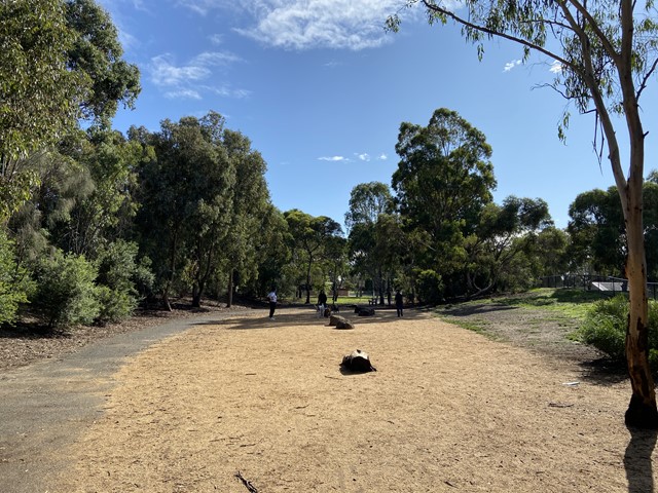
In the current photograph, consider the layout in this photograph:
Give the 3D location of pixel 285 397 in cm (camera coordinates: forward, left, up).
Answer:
(688, 70, -242)

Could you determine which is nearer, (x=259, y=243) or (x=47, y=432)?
(x=47, y=432)

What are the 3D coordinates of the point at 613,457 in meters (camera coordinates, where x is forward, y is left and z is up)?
(4.34, -2.86, -2.13)

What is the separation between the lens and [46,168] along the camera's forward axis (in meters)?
13.7

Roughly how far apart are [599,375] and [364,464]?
5.95m

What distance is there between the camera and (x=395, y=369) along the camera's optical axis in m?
9.22

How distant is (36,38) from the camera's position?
313 inches

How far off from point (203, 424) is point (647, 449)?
5.06 m

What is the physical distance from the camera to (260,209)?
35.4 metres

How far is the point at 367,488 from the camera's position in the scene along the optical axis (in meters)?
3.79

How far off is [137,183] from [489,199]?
90.7 ft

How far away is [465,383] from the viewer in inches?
303

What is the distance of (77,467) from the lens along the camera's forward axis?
13.7 ft

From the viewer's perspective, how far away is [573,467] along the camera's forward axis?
13.5 ft

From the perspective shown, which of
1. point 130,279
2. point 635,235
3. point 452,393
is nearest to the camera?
point 635,235

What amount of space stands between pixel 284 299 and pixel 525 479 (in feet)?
181

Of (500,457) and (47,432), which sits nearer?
(500,457)

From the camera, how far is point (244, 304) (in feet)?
149

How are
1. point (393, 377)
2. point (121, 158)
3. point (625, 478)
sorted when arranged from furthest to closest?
point (121, 158), point (393, 377), point (625, 478)

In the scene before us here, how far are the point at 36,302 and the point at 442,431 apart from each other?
44.8 ft

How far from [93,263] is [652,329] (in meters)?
18.1

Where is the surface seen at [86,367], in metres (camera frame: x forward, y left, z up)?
(9.37, 5.26, -2.63)

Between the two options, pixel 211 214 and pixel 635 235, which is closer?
pixel 635 235
